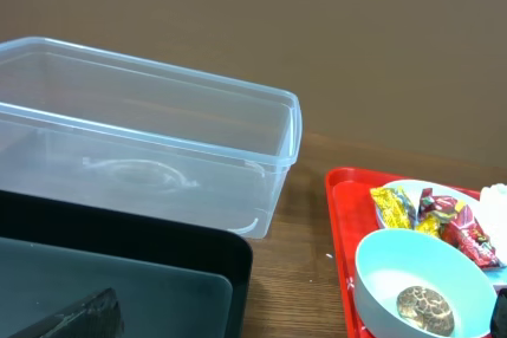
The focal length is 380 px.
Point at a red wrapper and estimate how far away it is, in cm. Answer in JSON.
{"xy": [463, 234], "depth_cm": 40.7}
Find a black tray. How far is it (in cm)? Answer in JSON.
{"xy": [30, 252], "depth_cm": 29.3}
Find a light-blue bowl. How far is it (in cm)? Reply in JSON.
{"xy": [405, 259], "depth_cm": 35.7}
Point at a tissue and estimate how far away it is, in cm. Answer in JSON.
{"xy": [505, 199], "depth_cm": 45.8}
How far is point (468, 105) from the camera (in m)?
0.63
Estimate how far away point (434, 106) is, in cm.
62.6
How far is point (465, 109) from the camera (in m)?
0.63
